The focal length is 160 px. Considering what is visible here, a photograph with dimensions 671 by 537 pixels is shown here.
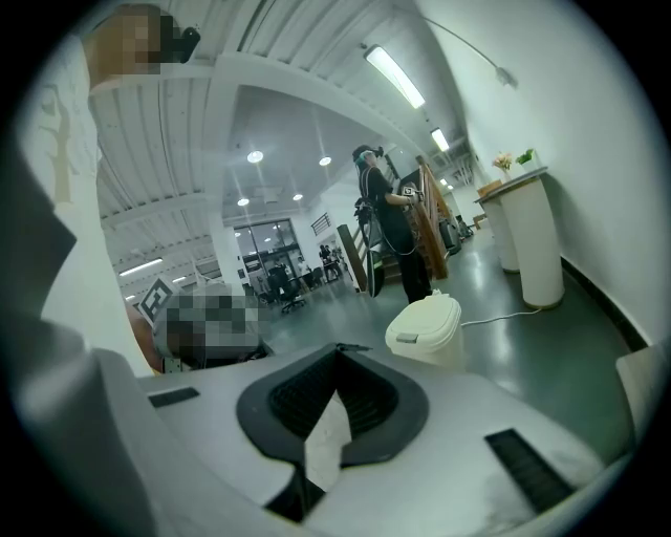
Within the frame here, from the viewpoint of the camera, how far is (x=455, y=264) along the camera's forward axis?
2.145 meters

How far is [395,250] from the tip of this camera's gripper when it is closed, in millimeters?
1187

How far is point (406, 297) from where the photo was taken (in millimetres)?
1887

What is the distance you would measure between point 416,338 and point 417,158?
14.518 ft

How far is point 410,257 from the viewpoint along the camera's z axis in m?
1.168

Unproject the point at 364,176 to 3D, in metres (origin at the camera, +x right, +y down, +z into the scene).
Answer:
(0.238, -0.731, 1.178)

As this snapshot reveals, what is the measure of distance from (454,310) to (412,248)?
0.802m

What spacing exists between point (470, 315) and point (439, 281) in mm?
964

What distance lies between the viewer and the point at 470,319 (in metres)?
0.898

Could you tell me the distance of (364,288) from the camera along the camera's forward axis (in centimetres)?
302.8

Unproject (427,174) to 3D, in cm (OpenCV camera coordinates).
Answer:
(215.2, -215.0, 309.7)

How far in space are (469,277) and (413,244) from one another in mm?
1039

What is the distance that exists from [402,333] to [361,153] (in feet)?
4.652

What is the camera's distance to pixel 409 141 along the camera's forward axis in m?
2.662

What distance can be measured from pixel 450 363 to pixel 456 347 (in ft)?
0.180

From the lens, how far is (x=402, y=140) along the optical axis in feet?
8.432

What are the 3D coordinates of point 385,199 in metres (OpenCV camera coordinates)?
(0.383, -0.511, 1.129)

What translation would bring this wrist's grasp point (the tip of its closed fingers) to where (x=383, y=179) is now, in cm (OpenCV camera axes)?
(38.4, -73.2, 101.7)

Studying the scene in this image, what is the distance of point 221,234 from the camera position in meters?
2.559

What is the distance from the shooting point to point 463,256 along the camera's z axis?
7.613ft
